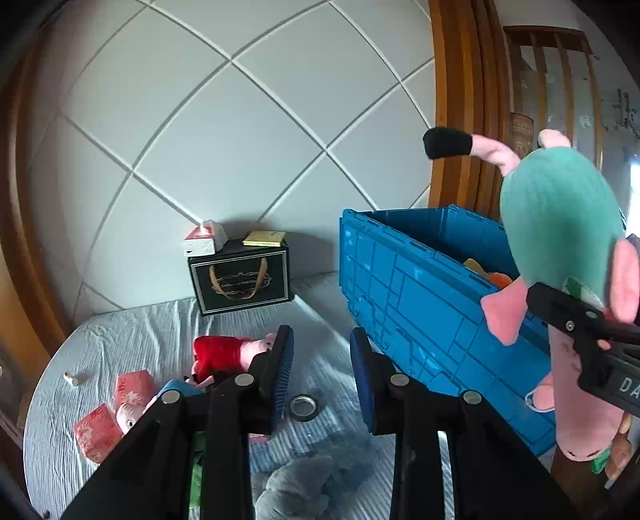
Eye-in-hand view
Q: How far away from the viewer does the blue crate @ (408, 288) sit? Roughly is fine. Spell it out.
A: thirty-six centimetres
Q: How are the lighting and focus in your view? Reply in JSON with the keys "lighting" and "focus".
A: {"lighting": "bright enough to see clearly, with soft shadows", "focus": "mostly sharp"}
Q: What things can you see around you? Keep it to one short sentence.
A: I see plush toys, a plastic bin, a black box with a handle, small pink and white boxes, a round metallic object and black grippers.
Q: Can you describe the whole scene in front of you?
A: Soft toys and a few small boxes are spread over a surface covered in a light, wrinkled cloth, against a white padded panel framed in wood. A bin stands on the right, and a pink and teal plush toy hangs in front of it beside another black gripper. My own black gripper jaws reach in from the bottom.
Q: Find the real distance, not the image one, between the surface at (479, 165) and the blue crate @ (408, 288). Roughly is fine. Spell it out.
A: seventy-nine centimetres
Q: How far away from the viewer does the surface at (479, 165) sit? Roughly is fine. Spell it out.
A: seventy-seven centimetres
